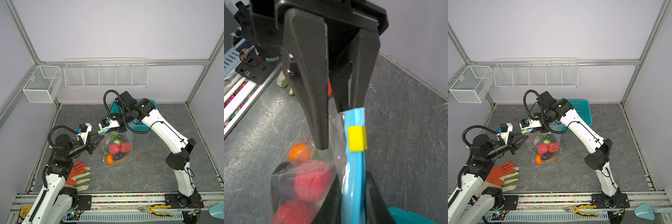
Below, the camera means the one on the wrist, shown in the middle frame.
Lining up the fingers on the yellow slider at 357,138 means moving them 0.004 m right and 0.036 m up.
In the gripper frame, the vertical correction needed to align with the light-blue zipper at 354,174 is 0.019 m up.
